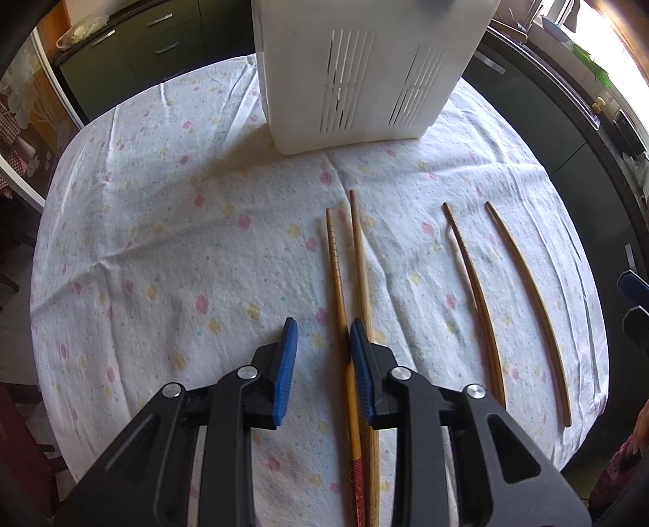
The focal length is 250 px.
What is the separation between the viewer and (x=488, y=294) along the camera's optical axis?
0.14 metres

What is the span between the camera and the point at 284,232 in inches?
5.72

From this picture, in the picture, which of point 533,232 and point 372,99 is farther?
point 533,232

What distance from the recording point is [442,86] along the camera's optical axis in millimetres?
127

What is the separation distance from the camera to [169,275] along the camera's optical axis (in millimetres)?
131

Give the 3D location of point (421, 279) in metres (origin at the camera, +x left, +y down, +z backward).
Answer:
(-0.060, 0.008, -0.143)

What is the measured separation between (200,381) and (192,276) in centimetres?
6.0

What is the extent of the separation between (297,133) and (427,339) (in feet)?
0.50

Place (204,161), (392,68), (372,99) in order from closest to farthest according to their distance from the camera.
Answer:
(392,68) < (372,99) < (204,161)

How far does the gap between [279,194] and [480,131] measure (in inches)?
9.15

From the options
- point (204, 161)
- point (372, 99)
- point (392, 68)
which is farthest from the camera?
point (204, 161)

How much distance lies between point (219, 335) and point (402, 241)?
11.9 centimetres

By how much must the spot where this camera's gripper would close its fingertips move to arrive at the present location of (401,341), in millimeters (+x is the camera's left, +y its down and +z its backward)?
(-45, 7, 0)

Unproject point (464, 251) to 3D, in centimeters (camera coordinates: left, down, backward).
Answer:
(-9.6, -1.0, -15.0)

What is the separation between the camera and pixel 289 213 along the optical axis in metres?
0.15

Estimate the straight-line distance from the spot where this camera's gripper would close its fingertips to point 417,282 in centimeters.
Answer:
6.3

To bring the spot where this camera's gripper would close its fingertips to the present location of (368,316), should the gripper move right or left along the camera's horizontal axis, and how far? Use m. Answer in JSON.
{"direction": "right", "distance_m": 0.025}

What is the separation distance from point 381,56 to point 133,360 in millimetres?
227

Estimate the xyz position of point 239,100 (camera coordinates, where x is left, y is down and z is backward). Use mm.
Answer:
(77, -152, -185)

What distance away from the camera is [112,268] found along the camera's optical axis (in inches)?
4.99

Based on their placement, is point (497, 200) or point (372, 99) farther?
point (497, 200)

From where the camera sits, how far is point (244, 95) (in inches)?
7.40

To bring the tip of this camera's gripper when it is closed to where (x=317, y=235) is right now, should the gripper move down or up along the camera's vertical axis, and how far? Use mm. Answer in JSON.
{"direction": "up", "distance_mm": 53}

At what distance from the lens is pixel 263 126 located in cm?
17.4

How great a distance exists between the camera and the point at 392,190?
0.16m

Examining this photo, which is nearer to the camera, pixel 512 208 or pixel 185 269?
pixel 185 269

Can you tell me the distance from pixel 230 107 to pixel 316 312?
192 millimetres
